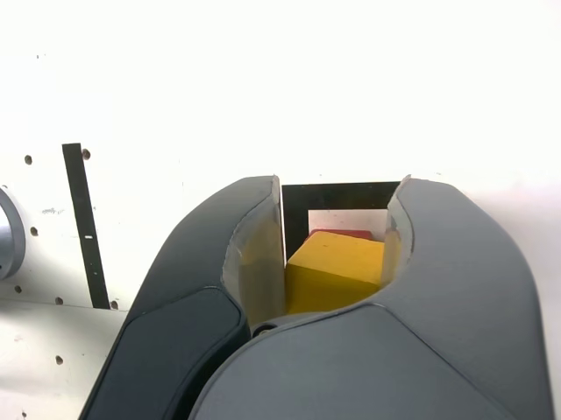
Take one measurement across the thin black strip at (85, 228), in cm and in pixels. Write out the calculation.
True size ≈ 14.9 cm
Edges: (71, 144), (100, 308)
Size in pixels = √((100 - 71)² + (308 - 144)²) = 167 px
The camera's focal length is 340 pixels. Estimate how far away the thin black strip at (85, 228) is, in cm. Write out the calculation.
Depth = focal length · true size / size in pixels = 340 · 14.9 / 167 = 30.3 cm
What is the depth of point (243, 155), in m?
0.246
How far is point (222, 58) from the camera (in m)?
0.236
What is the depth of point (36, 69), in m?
0.280
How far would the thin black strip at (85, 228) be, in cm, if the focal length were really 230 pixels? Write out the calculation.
Depth = focal length · true size / size in pixels = 230 · 14.9 / 167 = 20.5 cm
